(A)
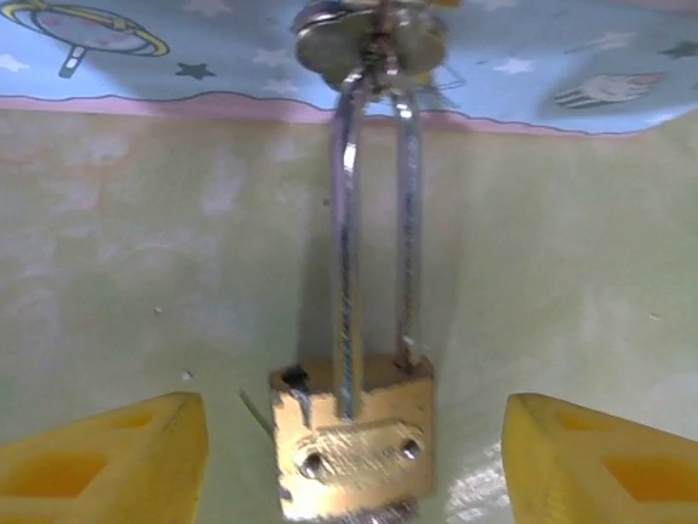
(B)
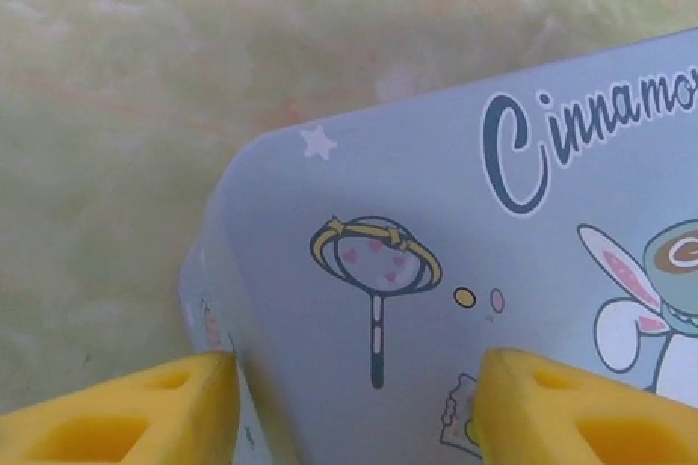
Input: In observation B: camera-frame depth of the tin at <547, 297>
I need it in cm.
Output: 10.4 cm
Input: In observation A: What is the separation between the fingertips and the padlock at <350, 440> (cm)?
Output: 1.1 cm
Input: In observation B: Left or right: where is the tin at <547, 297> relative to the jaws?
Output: right
